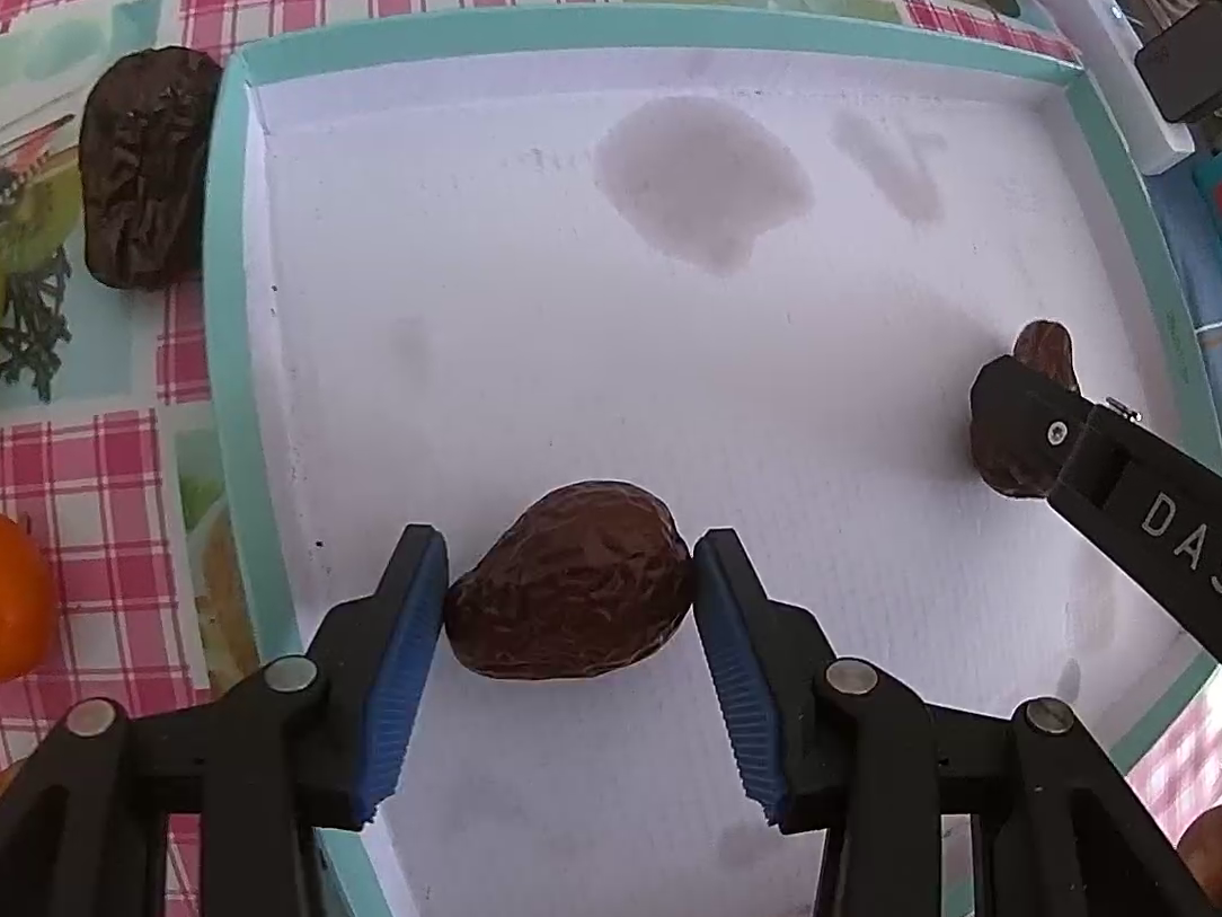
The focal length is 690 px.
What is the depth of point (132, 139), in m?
0.118
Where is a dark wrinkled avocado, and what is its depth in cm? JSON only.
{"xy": [568, 582], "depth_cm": 10.7}
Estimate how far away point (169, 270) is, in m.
0.129
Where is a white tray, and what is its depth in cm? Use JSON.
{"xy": [223, 197], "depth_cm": 11.5}
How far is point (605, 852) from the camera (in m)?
0.121
